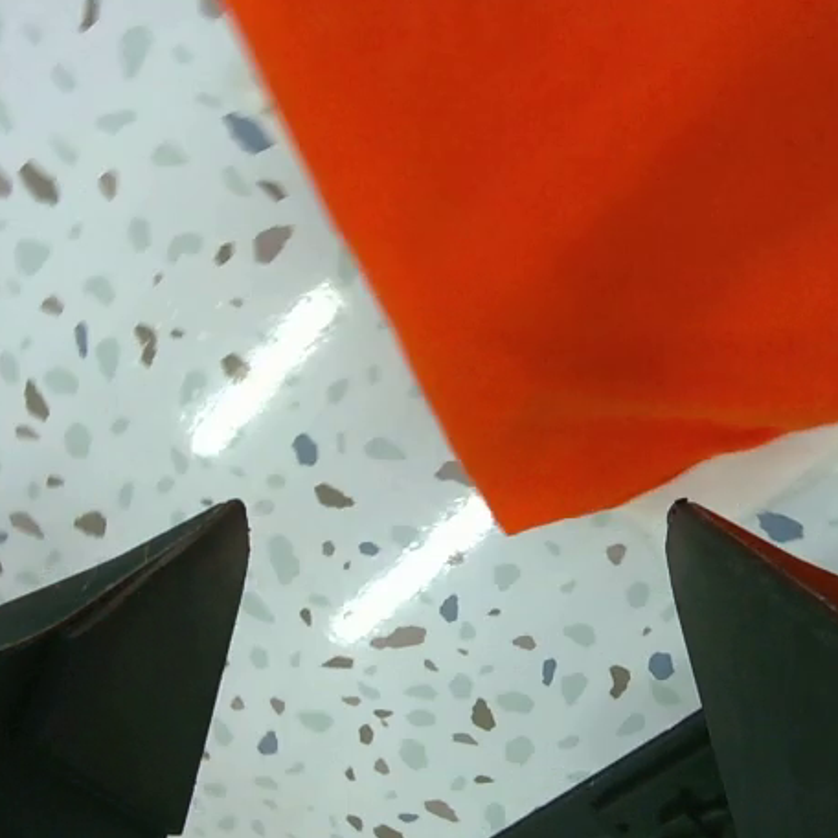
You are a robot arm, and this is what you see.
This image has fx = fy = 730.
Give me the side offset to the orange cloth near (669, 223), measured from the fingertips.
right by 65 mm

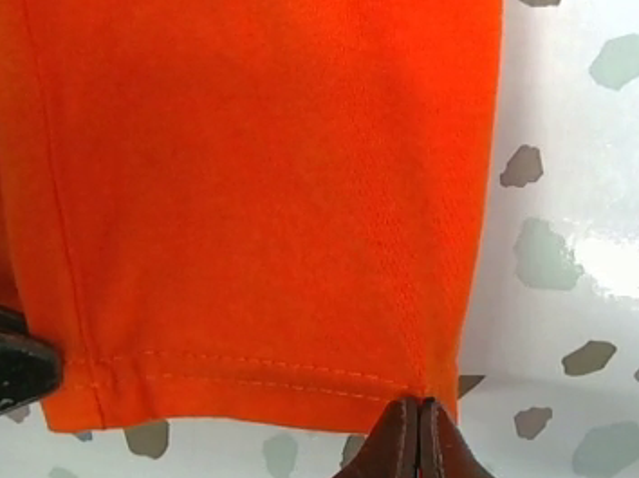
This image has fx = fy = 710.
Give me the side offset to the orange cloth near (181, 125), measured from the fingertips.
left by 54 mm

